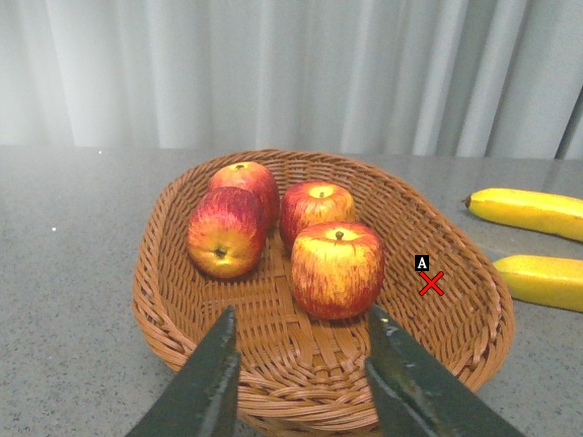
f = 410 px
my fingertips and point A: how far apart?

~9.0 inches

